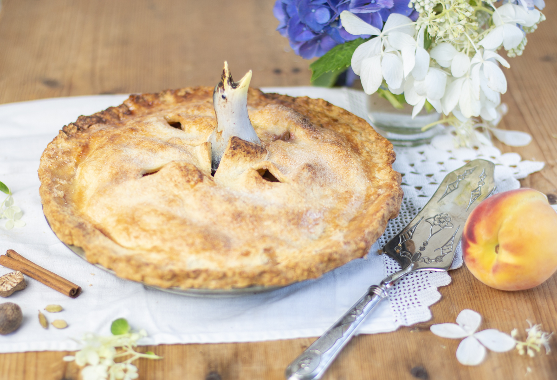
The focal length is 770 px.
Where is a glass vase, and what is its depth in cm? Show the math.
Location: (402, 122)
Opposite edges: (367, 110), (437, 134)
Span in the image = √((437 − 367)² + (134 − 110)²) = 74 px
Physical span ≈ 6.7 cm
Depth = focal length × physical span ÷ span in the image = 770 × 6.7 ÷ 74 = 69.7 cm
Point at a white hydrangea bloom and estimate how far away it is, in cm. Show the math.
Location: (473, 338)
Opposite edges: (431, 325), (512, 349)
Span in the image = √((512 − 431)² + (349 − 325)²) = 84 px
Physical span ≈ 5.6 cm
Depth = focal length × physical span ÷ span in the image = 770 × 5.6 ÷ 84 = 51.3 cm
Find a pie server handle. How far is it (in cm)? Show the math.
Location: (340, 332)
Opposite edges: (293, 379), (409, 265)
Span in the image = √((409 − 293)² + (379 − 265)²) = 163 px
Physical span ≈ 10.6 cm
Depth = focal length × physical span ÷ span in the image = 770 × 10.6 ÷ 163 = 50.1 cm
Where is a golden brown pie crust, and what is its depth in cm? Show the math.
Location: (228, 212)
Opposite edges: (41, 190), (400, 193)
Span in the image = √((400 − 41)² + (193 − 190)²) = 359 px
Physical span ≈ 25.3 cm
Depth = focal length × physical span ÷ span in the image = 770 × 25.3 ÷ 359 = 54.3 cm
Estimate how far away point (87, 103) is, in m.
0.76
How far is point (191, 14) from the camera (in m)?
0.98
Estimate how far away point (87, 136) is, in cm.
61.0
